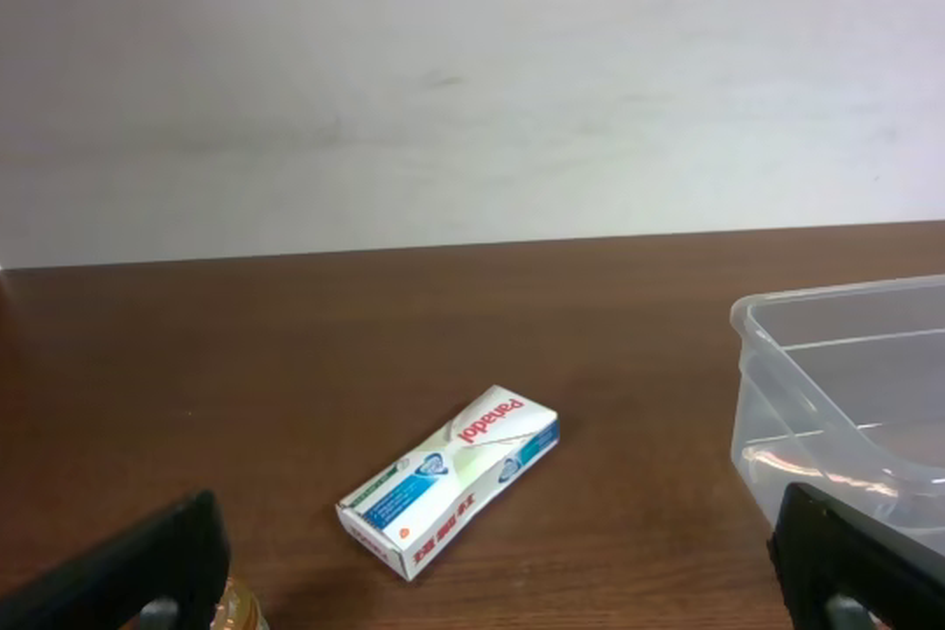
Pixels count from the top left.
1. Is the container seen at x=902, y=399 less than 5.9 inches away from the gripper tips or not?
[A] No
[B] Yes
A
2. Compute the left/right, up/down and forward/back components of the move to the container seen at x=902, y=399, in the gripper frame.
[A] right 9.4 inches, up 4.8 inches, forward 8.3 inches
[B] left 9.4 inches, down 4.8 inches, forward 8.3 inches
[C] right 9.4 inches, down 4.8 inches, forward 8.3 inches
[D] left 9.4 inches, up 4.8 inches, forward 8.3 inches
C
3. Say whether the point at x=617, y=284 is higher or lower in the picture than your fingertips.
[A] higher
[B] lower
A
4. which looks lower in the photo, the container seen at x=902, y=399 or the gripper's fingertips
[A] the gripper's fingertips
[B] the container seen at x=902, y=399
A
